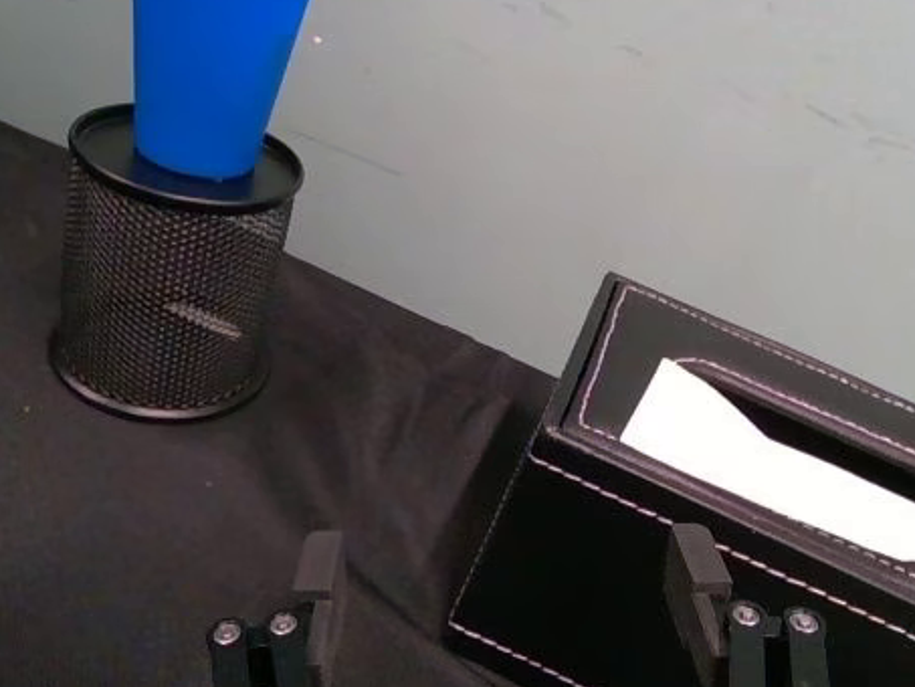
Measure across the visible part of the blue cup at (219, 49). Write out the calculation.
Actual span ≈ 5.1 cm
Endpoints: (133, 21), (283, 70)
Apparent span = sqrt((283 - 133)^2 + (70 - 21)^2) = 158 px
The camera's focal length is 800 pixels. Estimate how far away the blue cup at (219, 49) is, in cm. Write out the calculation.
Depth = focal length * actual span / apparent span = 800 * 5.1 / 158 = 25.8 cm
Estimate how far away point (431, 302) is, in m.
0.790
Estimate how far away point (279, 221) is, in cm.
29.3
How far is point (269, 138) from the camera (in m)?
0.323
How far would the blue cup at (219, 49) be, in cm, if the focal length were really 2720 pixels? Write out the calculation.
Depth = focal length * actual span / apparent span = 2720 * 5.1 / 158 = 87.8 cm
